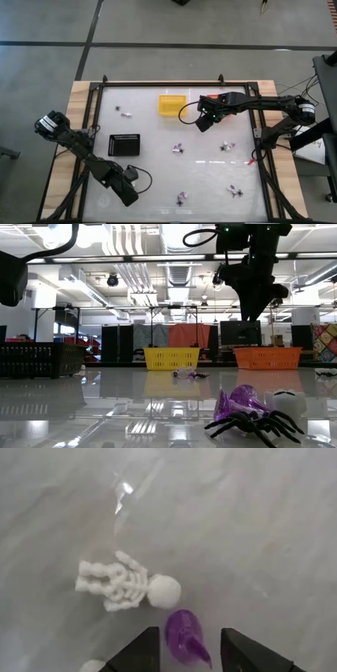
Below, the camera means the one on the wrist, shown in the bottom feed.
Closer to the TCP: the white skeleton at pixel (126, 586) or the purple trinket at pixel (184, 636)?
purple trinket
